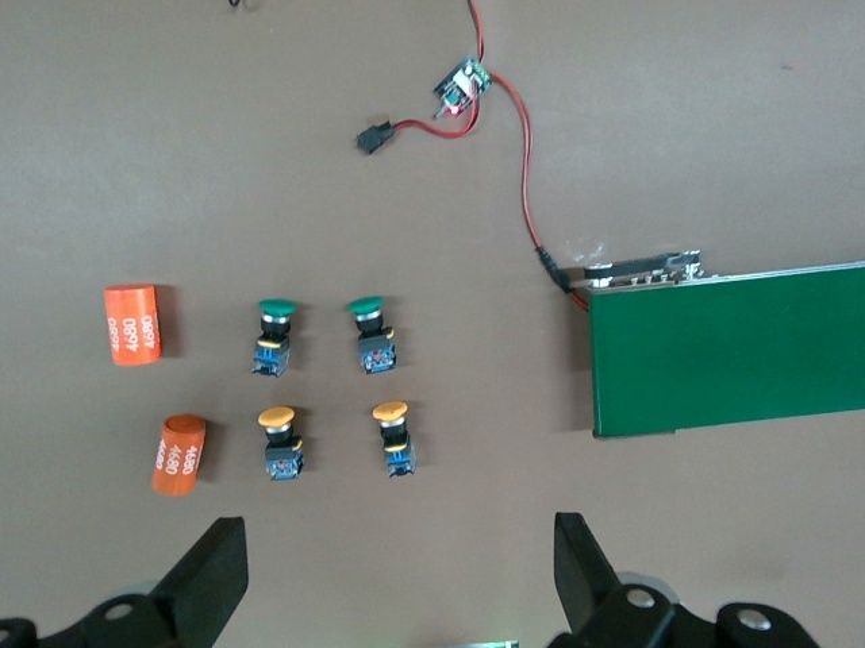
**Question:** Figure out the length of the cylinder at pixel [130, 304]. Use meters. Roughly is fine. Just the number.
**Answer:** 0.08

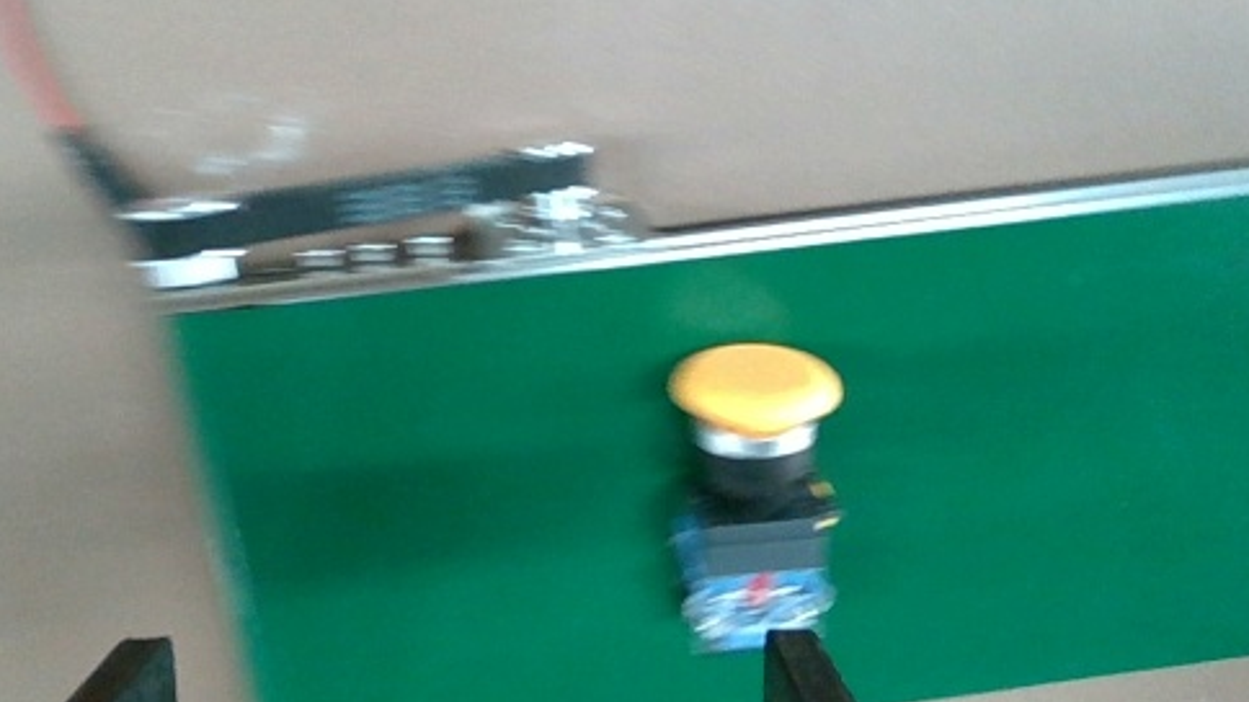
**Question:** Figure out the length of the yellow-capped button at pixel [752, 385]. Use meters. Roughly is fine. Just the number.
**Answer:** 0.05

